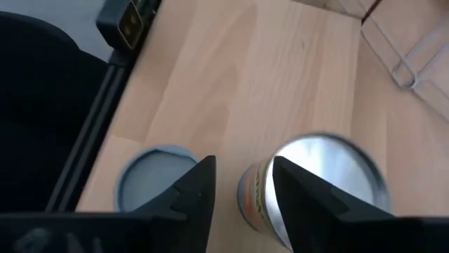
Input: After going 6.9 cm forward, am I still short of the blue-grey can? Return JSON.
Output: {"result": false}
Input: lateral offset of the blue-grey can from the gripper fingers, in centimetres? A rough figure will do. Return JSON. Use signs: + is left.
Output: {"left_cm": 6}
